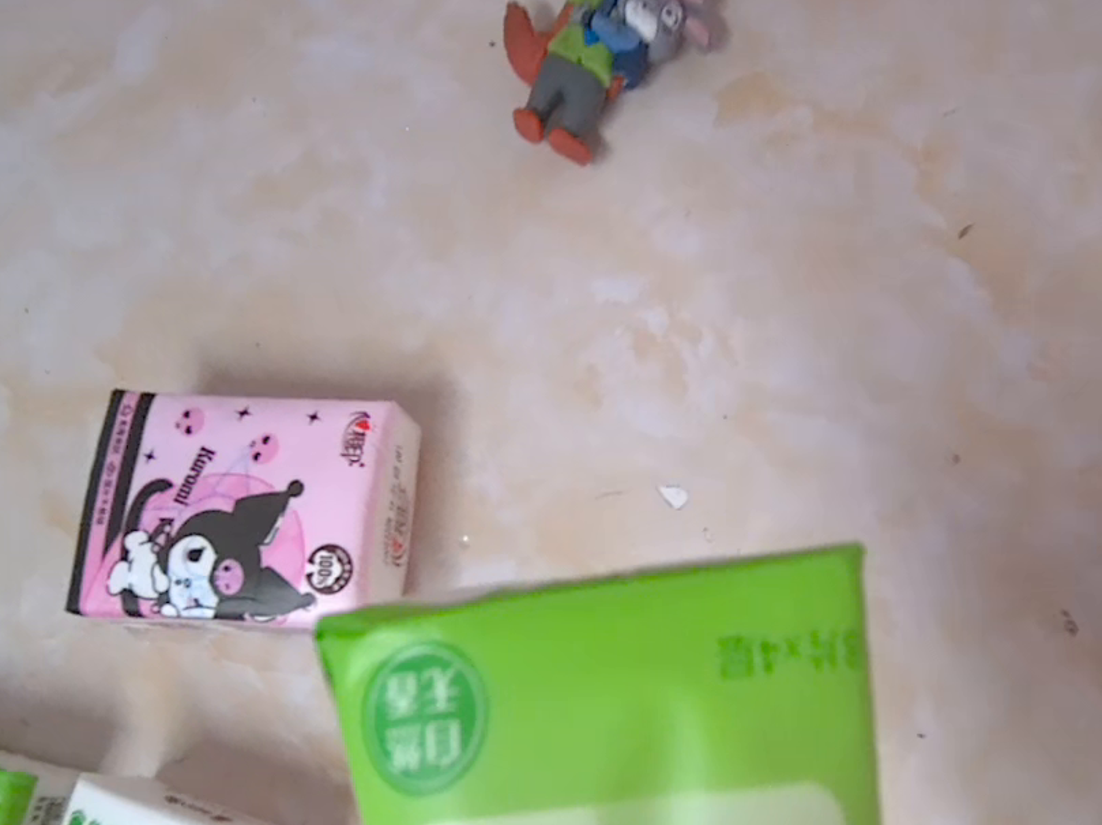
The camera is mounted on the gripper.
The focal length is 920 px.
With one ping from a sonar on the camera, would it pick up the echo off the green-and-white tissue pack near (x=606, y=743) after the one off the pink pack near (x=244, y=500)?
no
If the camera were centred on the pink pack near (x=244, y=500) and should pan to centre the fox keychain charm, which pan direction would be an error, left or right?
left
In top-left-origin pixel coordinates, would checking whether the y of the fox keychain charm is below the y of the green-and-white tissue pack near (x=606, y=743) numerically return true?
yes
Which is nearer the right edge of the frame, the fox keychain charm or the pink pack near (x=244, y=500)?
the fox keychain charm
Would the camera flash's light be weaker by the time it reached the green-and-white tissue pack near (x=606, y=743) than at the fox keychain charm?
no
